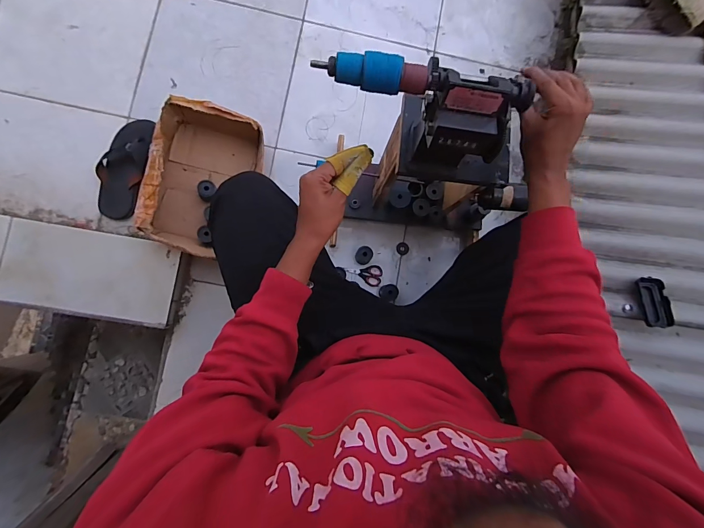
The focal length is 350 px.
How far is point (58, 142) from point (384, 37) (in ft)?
3.103

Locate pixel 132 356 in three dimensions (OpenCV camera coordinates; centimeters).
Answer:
(-64.9, 27.5, 102.1)

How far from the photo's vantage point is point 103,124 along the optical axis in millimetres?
915

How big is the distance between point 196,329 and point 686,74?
136.8cm

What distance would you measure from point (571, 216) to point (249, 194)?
20.99 inches

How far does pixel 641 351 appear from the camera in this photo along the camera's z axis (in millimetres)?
779

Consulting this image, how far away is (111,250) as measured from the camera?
814mm

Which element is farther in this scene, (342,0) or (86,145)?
(342,0)

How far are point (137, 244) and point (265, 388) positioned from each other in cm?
56.6

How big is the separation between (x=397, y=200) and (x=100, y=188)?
76.7 cm

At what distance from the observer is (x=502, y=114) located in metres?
0.464

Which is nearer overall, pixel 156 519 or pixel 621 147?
pixel 156 519

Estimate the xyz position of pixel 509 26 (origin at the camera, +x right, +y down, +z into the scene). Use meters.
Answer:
(0.492, -0.742, 1.078)

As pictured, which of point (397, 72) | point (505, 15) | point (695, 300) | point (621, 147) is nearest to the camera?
point (397, 72)

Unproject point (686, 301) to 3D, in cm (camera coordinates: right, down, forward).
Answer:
(74.8, 8.3, 77.2)

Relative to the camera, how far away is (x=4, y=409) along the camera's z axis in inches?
73.28

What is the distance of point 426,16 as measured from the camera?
105.0 centimetres

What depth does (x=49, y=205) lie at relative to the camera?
90.0cm

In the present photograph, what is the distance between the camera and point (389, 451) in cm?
29.5

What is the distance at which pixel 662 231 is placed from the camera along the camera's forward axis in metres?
0.803

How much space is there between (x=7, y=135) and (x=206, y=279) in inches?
25.45

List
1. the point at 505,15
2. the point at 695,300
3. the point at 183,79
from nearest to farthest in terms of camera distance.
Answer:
the point at 695,300 < the point at 183,79 < the point at 505,15

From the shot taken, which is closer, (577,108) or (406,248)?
(577,108)
